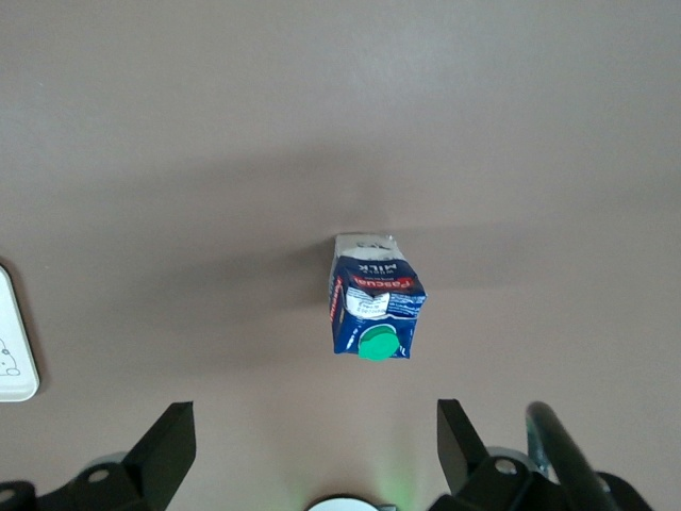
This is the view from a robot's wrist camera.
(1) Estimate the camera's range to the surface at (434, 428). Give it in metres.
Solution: 0.622 metres.
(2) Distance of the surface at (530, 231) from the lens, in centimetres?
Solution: 51.6 centimetres.
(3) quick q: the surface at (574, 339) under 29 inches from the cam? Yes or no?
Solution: Yes.
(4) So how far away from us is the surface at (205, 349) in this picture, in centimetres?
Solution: 57.3 centimetres.
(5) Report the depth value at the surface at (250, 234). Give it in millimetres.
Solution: 516 millimetres.
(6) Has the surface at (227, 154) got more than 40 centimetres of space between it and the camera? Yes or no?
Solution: Yes.
